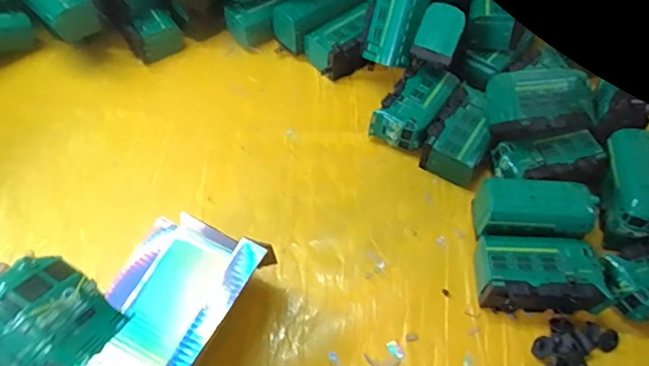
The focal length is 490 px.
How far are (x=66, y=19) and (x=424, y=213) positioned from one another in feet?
1.334

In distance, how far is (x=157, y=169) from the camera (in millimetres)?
475

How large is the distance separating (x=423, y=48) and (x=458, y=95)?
0.057m

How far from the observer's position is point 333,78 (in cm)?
55.1

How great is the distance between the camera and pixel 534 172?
1.395 ft

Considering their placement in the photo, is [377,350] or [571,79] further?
[571,79]

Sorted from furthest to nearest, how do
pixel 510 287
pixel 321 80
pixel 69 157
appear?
pixel 321 80
pixel 69 157
pixel 510 287

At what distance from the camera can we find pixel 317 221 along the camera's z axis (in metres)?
0.448

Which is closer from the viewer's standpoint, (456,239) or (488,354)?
(488,354)

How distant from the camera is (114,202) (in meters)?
0.454

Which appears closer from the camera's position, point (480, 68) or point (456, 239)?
point (456, 239)

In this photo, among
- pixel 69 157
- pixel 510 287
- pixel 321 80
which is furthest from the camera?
pixel 321 80

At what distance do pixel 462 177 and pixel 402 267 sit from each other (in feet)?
0.343

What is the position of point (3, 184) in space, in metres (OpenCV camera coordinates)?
(-0.309, 0.001, 0.470)

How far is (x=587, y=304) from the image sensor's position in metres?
0.384

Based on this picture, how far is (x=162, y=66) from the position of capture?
55.6 centimetres

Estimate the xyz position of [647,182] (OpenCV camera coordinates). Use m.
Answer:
(0.270, 0.000, 0.408)

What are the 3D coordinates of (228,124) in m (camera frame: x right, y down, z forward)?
(-0.100, -0.061, 0.509)

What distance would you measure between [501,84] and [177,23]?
362 mm

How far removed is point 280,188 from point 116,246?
0.505ft

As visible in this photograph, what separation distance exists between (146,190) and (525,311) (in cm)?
35.2

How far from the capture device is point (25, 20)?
1.815 feet

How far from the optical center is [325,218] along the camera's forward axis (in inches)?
17.74
